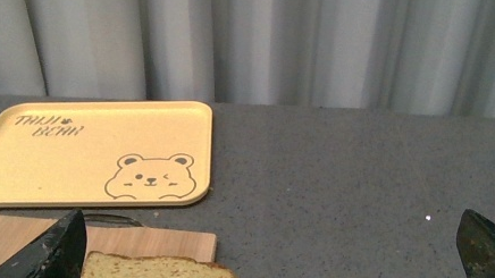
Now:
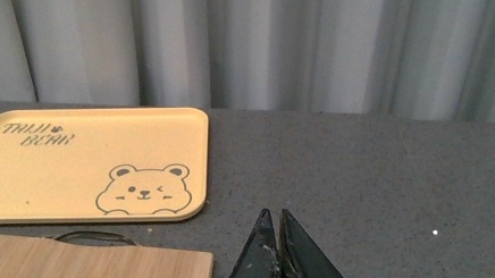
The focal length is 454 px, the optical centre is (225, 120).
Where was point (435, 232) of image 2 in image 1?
[428, 217]
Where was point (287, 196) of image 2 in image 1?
[288, 184]
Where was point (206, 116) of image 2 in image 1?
[209, 109]
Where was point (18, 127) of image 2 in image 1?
[30, 119]
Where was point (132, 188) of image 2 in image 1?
[139, 176]
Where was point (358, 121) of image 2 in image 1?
[356, 116]
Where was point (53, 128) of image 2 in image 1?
[63, 120]
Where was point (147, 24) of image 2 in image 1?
[153, 21]
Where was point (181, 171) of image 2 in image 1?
[185, 161]
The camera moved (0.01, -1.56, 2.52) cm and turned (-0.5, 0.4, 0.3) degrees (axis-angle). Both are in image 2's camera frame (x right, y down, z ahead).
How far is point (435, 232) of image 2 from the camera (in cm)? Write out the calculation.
Match in image 1: (428, 217)
Lens distortion: small
Corrected for the turn = (428, 217) rotated by (0.5, -0.4, -0.3) degrees = (424, 212)
Disparity in y = 212 - 232 = -20 px
Pixels from centre = 212 - 120 = 92 px
Depth = (focal length × move down - pixels from centre × move ahead) / disparity = (454 × (-1.56) - 92 × 2.52) / (-20) = (-708.24 - 231.84) / (-20) = -940.08 / (-20) = 47.0 cm
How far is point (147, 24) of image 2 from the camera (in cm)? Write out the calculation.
Match in image 1: (153, 21)
Lens distortion: small
Corrected for the turn = (153, 21) rotated by (0.5, -0.4, -0.3) degrees = (149, 17)
Disparity in y = 17 - 24 = -7 px, too small to triangulate
Estimated depth ≈ 66.3 cm
